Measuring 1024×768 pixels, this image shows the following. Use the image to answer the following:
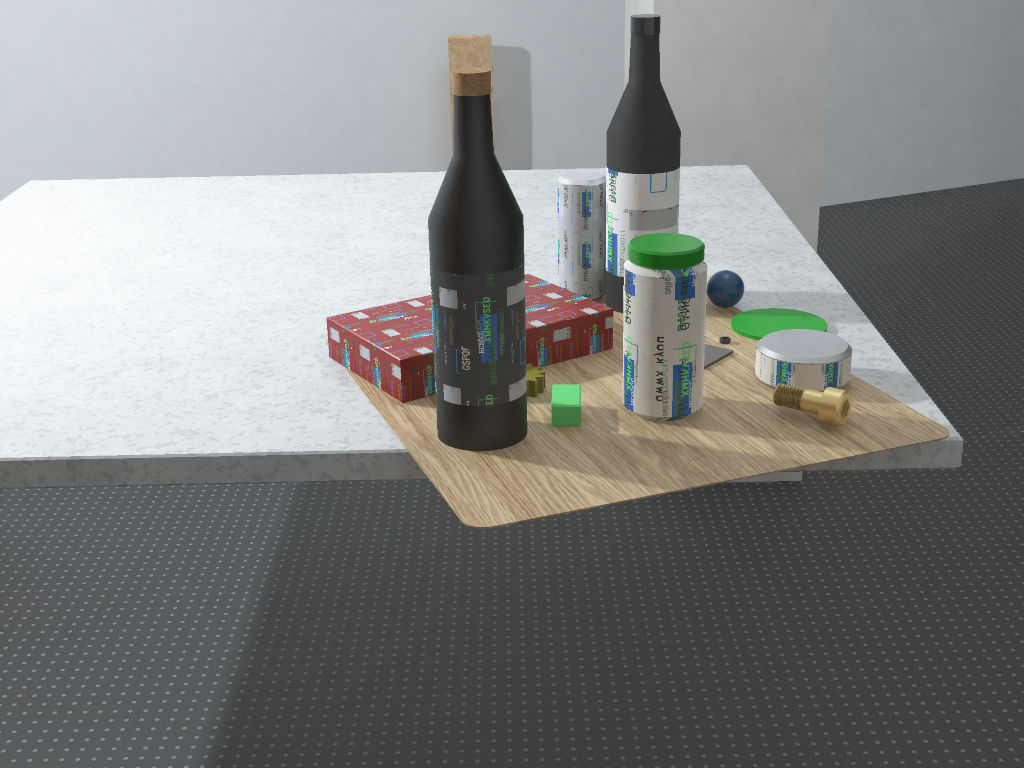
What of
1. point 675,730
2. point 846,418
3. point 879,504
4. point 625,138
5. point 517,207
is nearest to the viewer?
point 517,207

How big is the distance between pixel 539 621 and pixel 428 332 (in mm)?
1019

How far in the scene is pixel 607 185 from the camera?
4.554 feet

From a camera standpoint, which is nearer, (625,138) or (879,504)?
(625,138)

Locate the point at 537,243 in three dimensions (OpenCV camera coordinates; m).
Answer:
(0.032, -0.176, 1.680)

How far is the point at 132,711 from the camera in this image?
1953 millimetres

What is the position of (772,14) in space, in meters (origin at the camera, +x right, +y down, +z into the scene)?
(0.445, -0.631, 2.285)

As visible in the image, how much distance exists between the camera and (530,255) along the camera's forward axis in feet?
5.349

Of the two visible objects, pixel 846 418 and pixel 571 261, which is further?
pixel 571 261

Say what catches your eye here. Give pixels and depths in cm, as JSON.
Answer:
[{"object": "bolt", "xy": [816, 402], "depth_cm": 112.6}, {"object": "coaster", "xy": [774, 321], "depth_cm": 136.8}]

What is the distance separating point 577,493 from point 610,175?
1.533 feet

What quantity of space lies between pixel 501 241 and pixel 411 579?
52.90 inches

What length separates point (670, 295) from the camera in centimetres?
109.8

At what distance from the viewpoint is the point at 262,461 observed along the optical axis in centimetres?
110.7

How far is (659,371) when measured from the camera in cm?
112.3

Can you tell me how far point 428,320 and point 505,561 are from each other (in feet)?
3.719

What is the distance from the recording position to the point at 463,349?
3.492 feet

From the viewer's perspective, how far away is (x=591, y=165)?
165.31 inches
